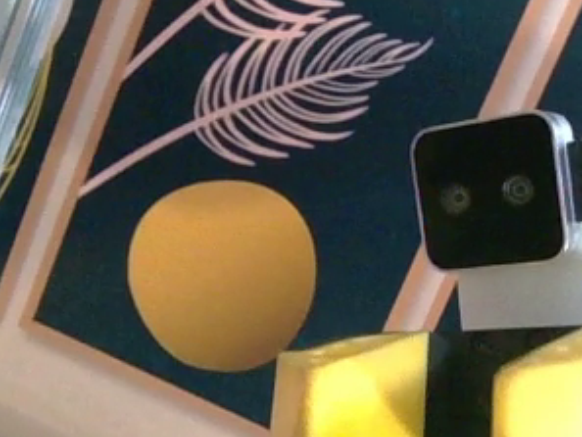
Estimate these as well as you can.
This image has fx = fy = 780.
Of the surface at (263, 175) and the surface at (581, 161), which one is farther from the camera? Answer: the surface at (263, 175)
depth of the surface at (251, 165)
(in cm) No need to be exact. Answer: 71 cm
What's the depth of the surface at (473, 53) in this frame in cm? No need to be exact. Answer: 67 cm
Tell me the distance from the camera to the surface at (130, 206). (in cm) No need to be exact. Answer: 73 cm
distance from camera to the surface at (177, 387) in cm? No need to be exact. Answer: 73 cm
Depth to the surface at (465, 228), please. (in cm) No need to be exact. Answer: 22 cm
How far is the surface at (465, 228) to the surface at (130, 206) in cm? No need to be exact. Answer: 55 cm
